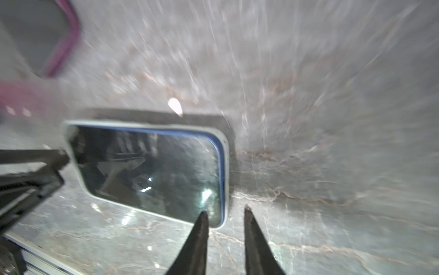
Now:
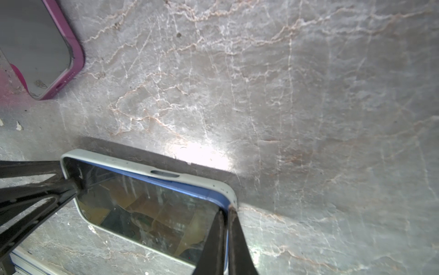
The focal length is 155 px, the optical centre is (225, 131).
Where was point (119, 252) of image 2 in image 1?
[122, 228]
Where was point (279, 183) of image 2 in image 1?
[265, 117]
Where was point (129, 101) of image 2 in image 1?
[121, 63]
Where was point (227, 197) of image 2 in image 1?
[216, 136]
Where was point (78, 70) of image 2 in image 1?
[75, 42]
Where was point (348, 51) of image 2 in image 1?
out of view
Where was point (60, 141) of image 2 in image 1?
[63, 118]
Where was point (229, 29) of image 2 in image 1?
out of view
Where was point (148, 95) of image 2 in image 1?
[137, 52]
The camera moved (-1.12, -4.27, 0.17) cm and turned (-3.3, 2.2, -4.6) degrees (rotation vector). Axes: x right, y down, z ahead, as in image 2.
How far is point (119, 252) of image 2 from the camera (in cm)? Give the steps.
Match in image 1: (122, 228)
Lens distortion: small, but non-square pixels can throw off triangulation
Depth by eye ≈ 16.7 cm
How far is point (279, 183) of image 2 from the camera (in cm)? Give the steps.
Match in image 1: (265, 117)
Lens distortion: small
Without the rotation = (265, 117) rotated by (3.3, -2.2, 4.6) degrees = (260, 111)
Shift in y = 111 - 183 = -72 px
Pixels from centre = 111 - 131 = -20 px
Depth = (focal length * move down - pixels from centre * move ahead) / shift = (155 * (-4.27) - (-20) * 0.17) / (-72) = (-661.85 - (-3.4)) / (-72) = -658.45 / (-72) = 9.1 cm
